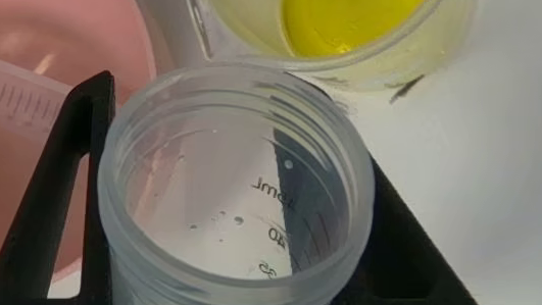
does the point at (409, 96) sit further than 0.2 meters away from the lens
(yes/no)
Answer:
yes
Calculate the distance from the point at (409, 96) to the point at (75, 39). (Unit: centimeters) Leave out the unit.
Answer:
15.3
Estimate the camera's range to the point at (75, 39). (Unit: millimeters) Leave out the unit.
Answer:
305
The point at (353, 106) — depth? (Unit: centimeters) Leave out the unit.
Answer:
28.7
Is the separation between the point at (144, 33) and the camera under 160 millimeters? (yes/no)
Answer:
no
